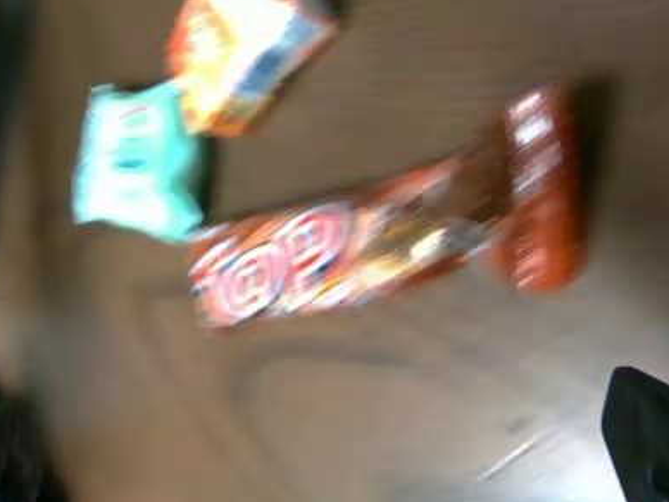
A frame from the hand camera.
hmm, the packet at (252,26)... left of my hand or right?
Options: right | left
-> left
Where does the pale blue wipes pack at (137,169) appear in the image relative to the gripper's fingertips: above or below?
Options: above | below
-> above
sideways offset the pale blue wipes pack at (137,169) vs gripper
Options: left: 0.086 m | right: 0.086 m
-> left: 0.086 m
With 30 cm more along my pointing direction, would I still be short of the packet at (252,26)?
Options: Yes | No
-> No
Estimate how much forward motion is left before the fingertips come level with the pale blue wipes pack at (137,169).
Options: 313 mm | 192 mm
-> 192 mm
